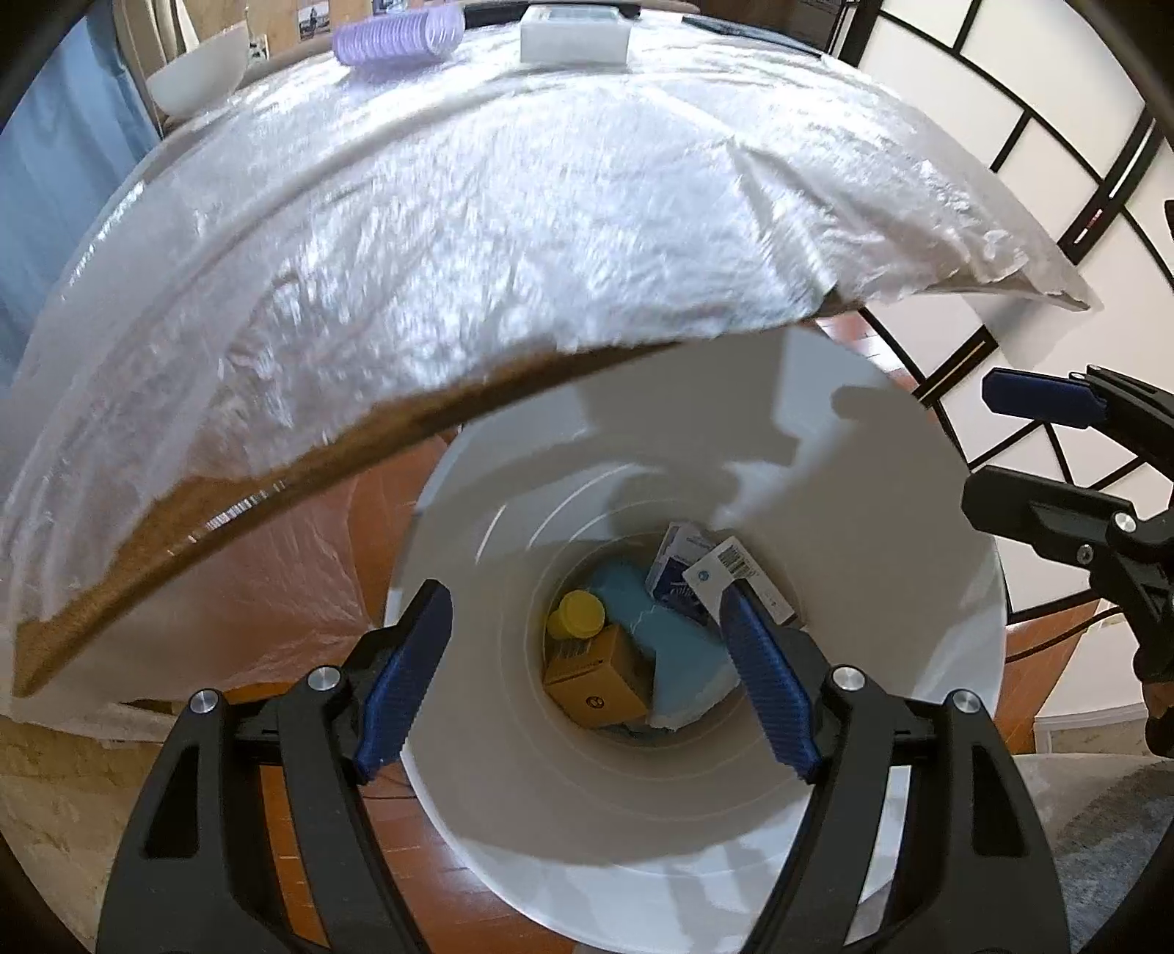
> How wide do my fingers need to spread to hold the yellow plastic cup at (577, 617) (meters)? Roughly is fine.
roughly 0.04 m
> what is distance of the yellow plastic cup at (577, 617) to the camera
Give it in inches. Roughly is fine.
roughly 12 in
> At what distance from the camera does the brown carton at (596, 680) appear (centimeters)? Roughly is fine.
roughly 28 cm
